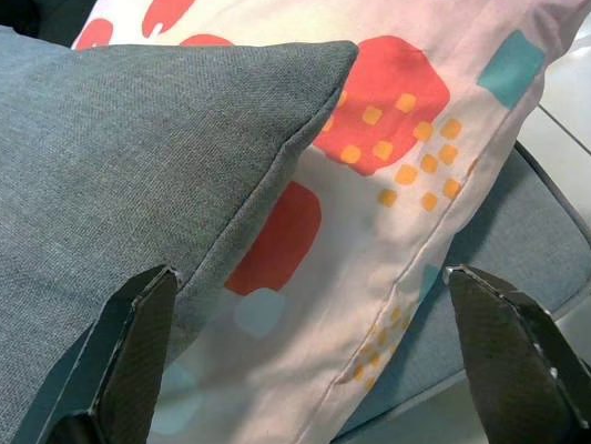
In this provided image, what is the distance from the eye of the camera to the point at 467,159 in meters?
0.230

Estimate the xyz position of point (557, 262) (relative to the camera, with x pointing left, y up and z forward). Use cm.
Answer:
(-16.4, -2.6, 29.2)

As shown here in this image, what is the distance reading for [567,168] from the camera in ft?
2.275

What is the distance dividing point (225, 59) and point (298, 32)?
3.71 inches

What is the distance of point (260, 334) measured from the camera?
0.221 m

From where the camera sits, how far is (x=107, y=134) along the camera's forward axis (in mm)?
143

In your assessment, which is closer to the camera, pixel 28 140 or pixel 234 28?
pixel 28 140

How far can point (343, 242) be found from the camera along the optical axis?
223 millimetres

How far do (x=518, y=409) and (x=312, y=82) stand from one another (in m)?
0.114

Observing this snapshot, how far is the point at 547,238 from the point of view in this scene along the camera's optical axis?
11.81 inches

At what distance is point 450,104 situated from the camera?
22.6 centimetres

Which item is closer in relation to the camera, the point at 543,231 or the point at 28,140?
the point at 28,140

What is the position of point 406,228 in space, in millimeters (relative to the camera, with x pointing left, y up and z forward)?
(-53, -3, 225)

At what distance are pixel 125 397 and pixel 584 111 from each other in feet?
2.697

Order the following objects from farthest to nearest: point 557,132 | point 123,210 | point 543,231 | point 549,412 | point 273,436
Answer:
1. point 557,132
2. point 543,231
3. point 273,436
4. point 123,210
5. point 549,412

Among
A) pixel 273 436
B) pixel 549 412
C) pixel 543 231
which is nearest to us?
pixel 549 412

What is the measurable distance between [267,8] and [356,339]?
0.573 feet

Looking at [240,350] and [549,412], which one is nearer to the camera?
[549,412]

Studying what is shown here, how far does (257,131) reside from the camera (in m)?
0.149

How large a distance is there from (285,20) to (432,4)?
0.072 m

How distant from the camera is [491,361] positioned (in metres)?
0.092

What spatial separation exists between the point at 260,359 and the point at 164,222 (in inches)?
4.31

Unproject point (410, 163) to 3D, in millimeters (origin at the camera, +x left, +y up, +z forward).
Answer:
(-55, 28, 225)
